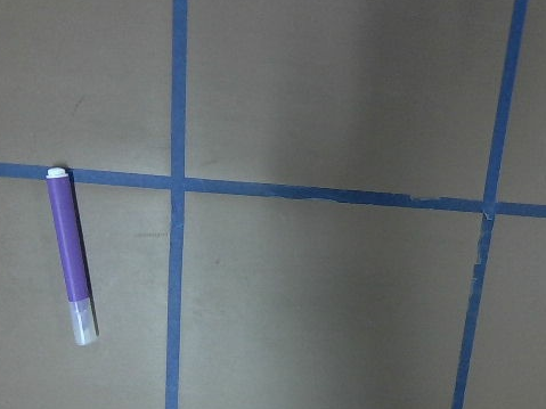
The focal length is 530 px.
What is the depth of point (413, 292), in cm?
43.2
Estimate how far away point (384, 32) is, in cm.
37.3
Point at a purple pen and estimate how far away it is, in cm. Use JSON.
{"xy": [58, 182], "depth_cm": 38.0}
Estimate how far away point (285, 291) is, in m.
0.423
